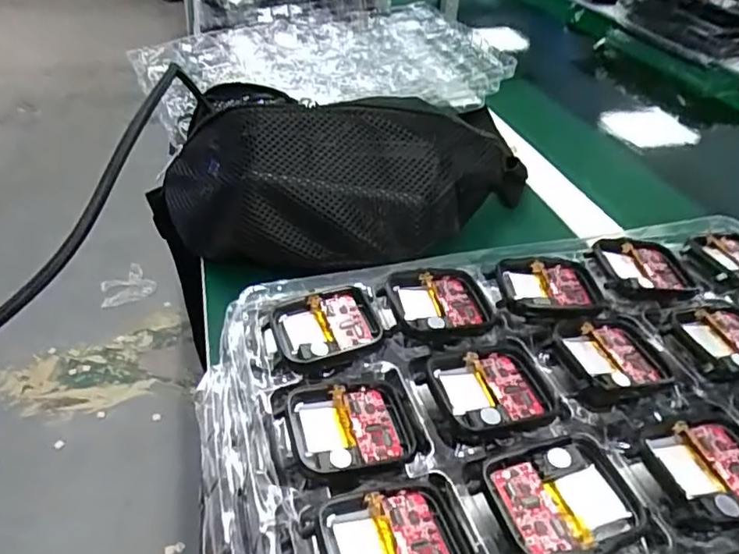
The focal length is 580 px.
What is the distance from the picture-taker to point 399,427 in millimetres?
216

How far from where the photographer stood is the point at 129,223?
1494mm

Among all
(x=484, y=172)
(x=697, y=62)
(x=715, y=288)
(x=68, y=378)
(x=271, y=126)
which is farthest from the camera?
(x=68, y=378)

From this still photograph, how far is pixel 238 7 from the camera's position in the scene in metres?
0.760

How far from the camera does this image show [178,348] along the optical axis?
1.297 m

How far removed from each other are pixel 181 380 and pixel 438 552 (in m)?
1.151

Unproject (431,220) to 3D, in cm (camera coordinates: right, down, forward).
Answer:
(4.3, -4.0, 40.6)

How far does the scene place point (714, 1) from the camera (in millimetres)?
822

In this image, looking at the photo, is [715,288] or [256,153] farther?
[256,153]

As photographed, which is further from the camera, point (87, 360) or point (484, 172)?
point (87, 360)

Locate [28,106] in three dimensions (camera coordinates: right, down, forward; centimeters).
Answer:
(-135.6, -67.9, 220.1)

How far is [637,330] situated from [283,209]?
22.8 cm

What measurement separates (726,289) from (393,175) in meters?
0.208

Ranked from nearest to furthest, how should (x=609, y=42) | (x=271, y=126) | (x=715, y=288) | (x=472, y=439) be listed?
(x=472, y=439), (x=715, y=288), (x=271, y=126), (x=609, y=42)

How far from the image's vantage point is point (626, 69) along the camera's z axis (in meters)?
1.035

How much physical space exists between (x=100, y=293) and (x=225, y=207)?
1.214 metres

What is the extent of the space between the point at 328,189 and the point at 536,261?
0.531 ft

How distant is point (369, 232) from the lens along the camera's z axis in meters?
0.400

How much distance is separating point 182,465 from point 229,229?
888mm

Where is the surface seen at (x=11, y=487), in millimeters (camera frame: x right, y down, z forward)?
(-671, 394, 1034)

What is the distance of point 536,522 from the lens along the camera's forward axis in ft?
0.603

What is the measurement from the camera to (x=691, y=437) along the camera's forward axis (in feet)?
0.694

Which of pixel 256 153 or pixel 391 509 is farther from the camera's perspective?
pixel 256 153
